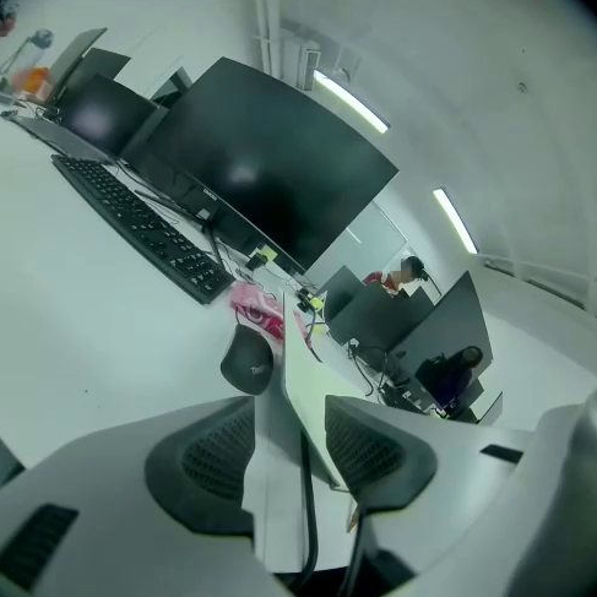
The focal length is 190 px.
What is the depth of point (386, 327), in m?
0.65
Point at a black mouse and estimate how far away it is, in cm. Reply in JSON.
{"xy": [247, 365], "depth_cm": 17.5}
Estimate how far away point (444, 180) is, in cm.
267.6
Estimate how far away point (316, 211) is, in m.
0.41
